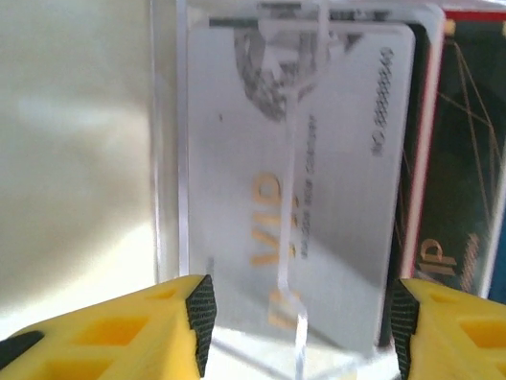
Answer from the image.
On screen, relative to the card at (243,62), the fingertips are lower.
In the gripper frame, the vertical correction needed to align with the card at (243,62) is 2.0 inches up.
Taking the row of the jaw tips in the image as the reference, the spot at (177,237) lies above it.
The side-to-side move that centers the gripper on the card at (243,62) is 0.6 inches left.
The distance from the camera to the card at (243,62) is 3.7 inches.
